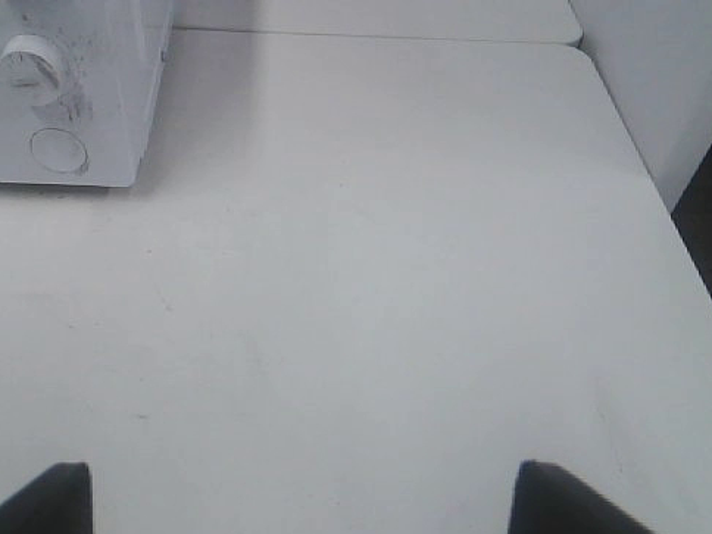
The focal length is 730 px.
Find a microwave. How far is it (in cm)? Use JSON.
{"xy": [21, 91], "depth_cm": 43.5}
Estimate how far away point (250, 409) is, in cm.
42.0
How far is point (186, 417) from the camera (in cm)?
41.5
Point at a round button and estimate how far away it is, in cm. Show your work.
Location: (58, 150)
Endpoints: (31, 150), (86, 150)
Span in pixels = 86 - 31 = 55 px
Physical span ~ 3.5 cm
Depth = focal length * physical span / span in pixels = 730 * 3.5 / 55 = 46.5 cm
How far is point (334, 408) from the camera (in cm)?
42.3
